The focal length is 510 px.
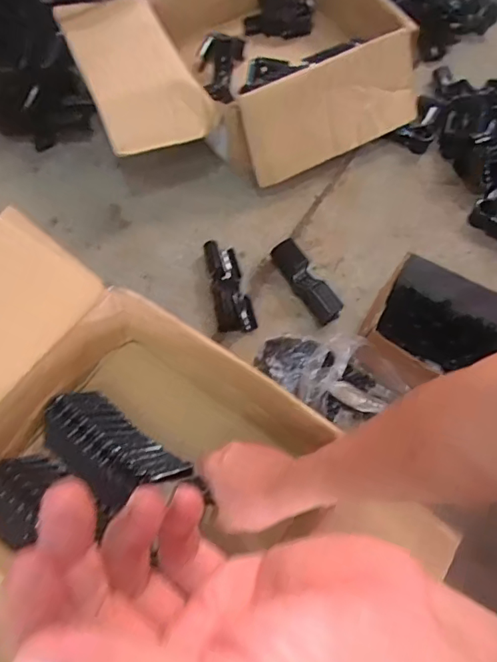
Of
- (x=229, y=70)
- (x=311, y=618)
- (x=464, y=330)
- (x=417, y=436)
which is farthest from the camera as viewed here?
(x=229, y=70)

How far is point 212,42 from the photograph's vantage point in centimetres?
86.2

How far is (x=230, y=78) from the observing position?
0.845 meters

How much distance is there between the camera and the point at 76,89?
0.850 metres

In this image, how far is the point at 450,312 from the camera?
0.706 metres

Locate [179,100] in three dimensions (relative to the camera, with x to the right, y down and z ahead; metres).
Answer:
(-0.099, -0.329, 0.729)

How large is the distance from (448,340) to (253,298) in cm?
27.2

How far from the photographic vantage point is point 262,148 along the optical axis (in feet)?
2.488

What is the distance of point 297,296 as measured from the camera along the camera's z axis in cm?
72.5

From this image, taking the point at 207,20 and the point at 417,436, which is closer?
the point at 417,436

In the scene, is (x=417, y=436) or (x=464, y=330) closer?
(x=417, y=436)

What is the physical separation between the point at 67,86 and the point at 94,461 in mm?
628

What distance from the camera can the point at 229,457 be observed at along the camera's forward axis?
50.0 cm

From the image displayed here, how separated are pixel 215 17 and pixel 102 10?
0.354m

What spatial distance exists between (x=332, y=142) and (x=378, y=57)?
0.463 feet

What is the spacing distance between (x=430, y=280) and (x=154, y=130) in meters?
0.432

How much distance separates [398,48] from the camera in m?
0.796

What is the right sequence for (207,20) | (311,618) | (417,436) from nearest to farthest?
(311,618), (417,436), (207,20)

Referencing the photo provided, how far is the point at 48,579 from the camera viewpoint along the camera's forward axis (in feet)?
0.533

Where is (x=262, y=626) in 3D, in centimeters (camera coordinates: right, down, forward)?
(0.4, 8.2, 14.2)

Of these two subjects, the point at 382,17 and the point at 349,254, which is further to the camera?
the point at 382,17

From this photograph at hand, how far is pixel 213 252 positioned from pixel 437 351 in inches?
13.45

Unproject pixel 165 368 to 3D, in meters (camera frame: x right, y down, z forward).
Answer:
(-0.108, 0.049, 0.661)
